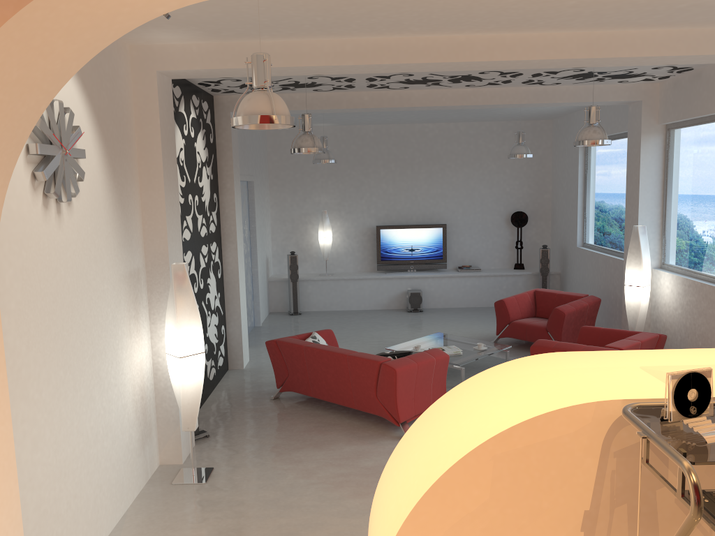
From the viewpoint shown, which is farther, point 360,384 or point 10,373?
point 360,384

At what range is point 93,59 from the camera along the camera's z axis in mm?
4236

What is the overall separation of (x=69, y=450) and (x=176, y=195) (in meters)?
2.38

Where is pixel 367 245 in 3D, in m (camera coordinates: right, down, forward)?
(0.20, -0.45, 12.22)

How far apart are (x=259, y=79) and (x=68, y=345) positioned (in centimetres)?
197

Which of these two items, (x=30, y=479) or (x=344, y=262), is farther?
(x=344, y=262)

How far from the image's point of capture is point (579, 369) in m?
2.02

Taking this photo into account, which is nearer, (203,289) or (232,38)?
(232,38)

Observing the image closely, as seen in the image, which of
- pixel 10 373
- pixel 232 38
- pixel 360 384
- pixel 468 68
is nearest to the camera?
pixel 10 373

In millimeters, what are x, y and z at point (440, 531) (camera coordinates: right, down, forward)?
(242, 763, 1793)

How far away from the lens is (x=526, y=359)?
7.23 ft

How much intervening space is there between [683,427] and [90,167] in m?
3.82

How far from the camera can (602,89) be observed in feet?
25.0

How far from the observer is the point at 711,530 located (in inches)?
70.3

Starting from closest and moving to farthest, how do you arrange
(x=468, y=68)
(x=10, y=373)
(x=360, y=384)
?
1. (x=10, y=373)
2. (x=468, y=68)
3. (x=360, y=384)

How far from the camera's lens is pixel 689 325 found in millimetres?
7047

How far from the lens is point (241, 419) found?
6353mm

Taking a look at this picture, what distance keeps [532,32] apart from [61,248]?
148 inches

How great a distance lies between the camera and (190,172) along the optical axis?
6578 mm

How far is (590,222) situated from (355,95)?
4979 millimetres

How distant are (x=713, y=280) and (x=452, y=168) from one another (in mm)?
6042

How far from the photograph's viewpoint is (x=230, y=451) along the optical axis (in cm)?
560

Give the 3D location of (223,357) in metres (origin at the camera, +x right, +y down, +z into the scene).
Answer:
(-1.70, 1.14, 7.88)
